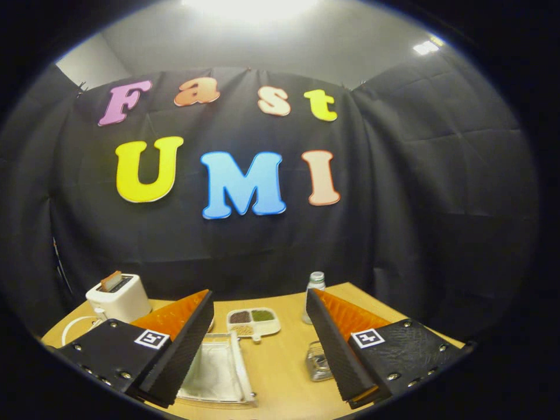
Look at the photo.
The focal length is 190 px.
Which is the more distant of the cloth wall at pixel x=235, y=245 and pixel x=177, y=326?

cloth wall at pixel x=235, y=245

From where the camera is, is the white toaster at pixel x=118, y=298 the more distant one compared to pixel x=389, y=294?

No

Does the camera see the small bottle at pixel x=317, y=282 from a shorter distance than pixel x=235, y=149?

Yes

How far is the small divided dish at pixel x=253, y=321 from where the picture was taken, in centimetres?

46.2

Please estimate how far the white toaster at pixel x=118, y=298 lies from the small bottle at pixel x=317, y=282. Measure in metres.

0.516

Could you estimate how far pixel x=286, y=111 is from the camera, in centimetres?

89.9

